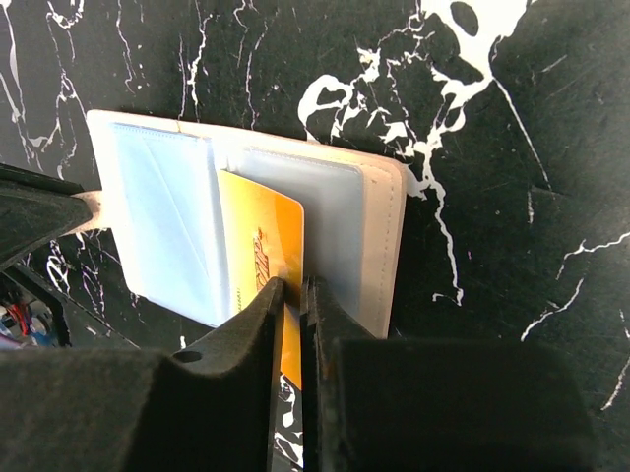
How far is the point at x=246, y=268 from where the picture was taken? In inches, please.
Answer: 6.6 inches.
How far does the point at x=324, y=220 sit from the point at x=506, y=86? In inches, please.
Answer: 2.8 inches.
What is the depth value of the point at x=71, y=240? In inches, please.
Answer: 10.3 inches.
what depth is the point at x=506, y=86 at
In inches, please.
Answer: 4.0 inches.
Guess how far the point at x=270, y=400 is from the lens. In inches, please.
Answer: 3.9 inches.
